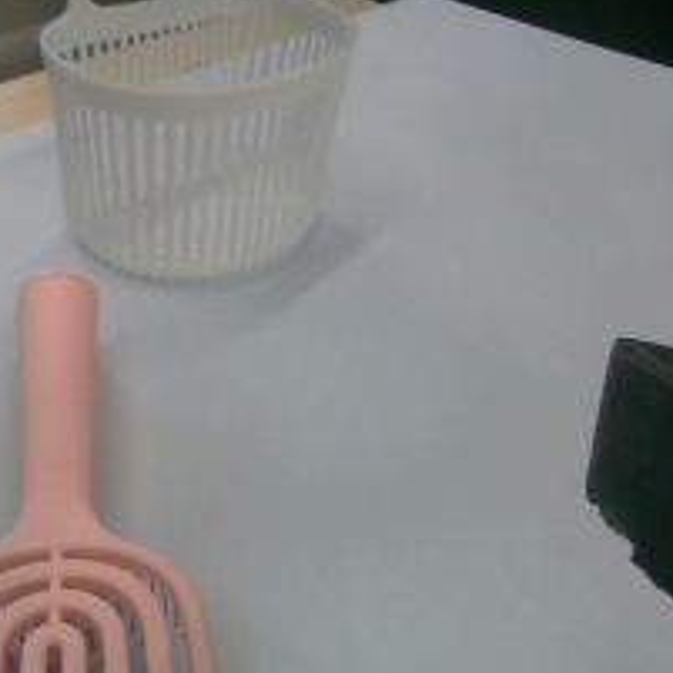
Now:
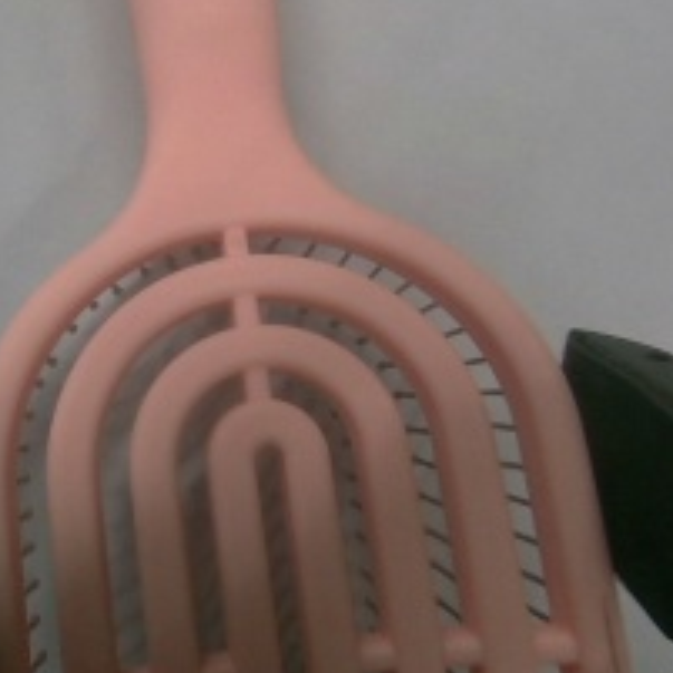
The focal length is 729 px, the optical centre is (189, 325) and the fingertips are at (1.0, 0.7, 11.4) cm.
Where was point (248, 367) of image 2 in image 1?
[51, 607]
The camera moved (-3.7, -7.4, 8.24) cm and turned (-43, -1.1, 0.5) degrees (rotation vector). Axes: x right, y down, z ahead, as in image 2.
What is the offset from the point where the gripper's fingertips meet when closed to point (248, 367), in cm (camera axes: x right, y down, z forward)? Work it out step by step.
Same point in image 1: (51, 607)
Lens distortion: small
With the camera's turn undone = (51, 607) rotated by (43, 1.1, -0.5) degrees = (66, 34)
Disparity in y = 34 - 367 = -333 px
Pixels from centre = 34 - 325 = -291 px
Depth = (focal length * move down - pixels from centre * move ahead) / disparity = (729 * (-7.4) - (-291) * 8.24) / (-333) = (-5394.6 - (-2397.84)) / (-333) = -2996.76 / (-333) = 9.0 cm
Right of the camera = (x - centre x) * depth / focal length = (248 - 189) * 9.0 / 729 = 0.7 cm
Down from the camera = (y - centre y) * depth / focal length = (367 - 325) * 9.0 / 729 = 0.5 cm
From the fingertips = (right, down, depth) - fingertips = (0.7, 0.5, 9.0) - (1.0, 0.7, 11.4) = (-0.3, -0.2, -2.4) cm
If I closed now, would that point be between the fingertips? yes
